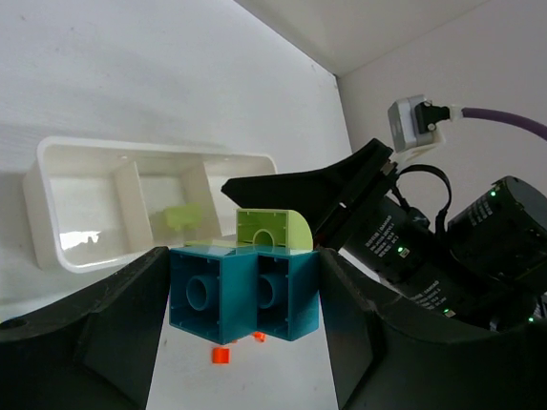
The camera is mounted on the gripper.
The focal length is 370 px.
1. At what distance from the camera does the spot at (389, 271) appear in cm? Just the number.
28.5
2. At what distance from the camera does the spot at (207, 79) appear in cm? Just the number.
51.1
3. The spot at (389, 271) to the spot at (410, 135), how far in cm? Just the number.
10.2
4. distance from camera to the spot at (69, 223) in cm? Just the number.
30.7
5. Need to know if the spot at (410, 135) is further from the camera than the spot at (536, 30).
nope
6. What distance is the spot at (151, 80) from the camera at in cm? Just the number.
42.9
7. In this image, is the spot at (285, 60) over 90 cm away from the camera?
nope
